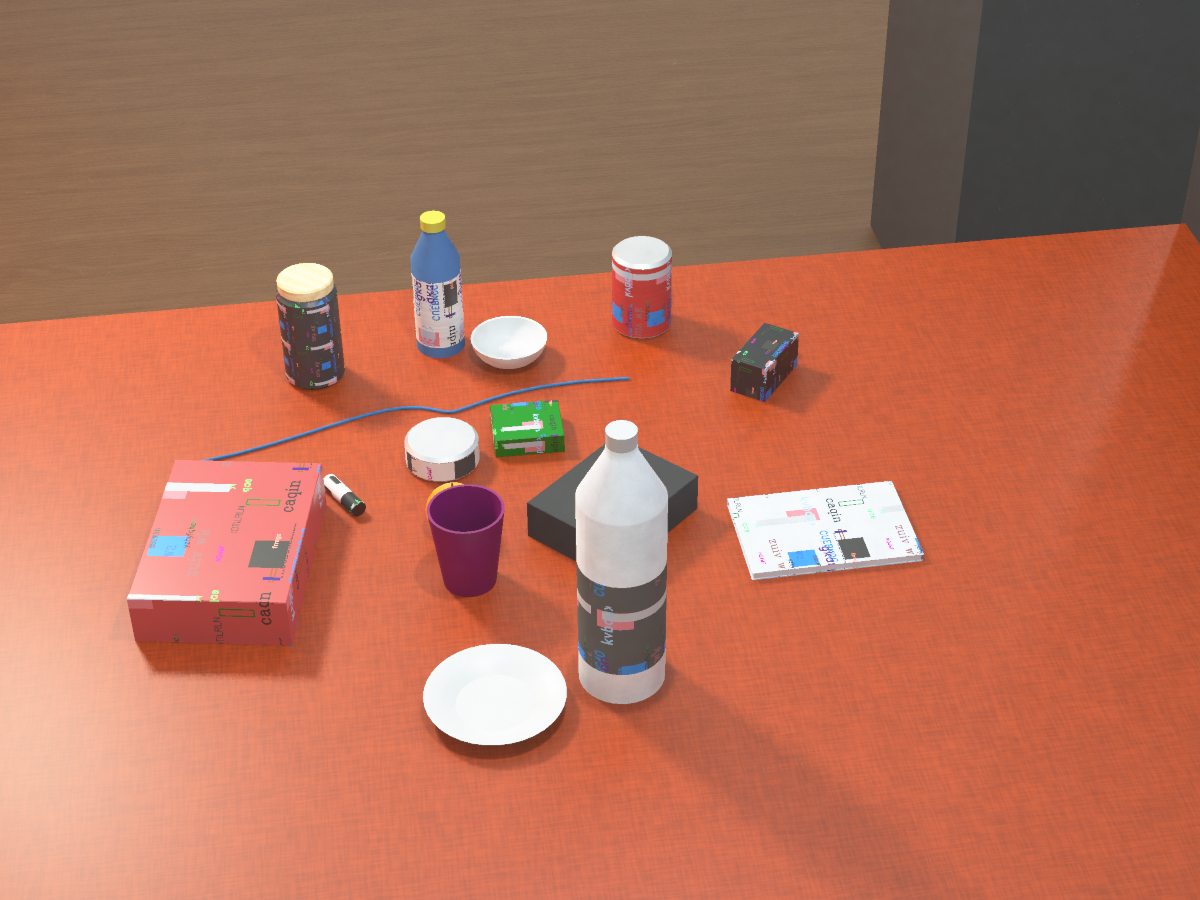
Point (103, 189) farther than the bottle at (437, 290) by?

By about 1.70 metres.

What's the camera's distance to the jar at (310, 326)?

2.40 metres.

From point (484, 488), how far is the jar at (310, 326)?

Straight line: 0.38 metres.

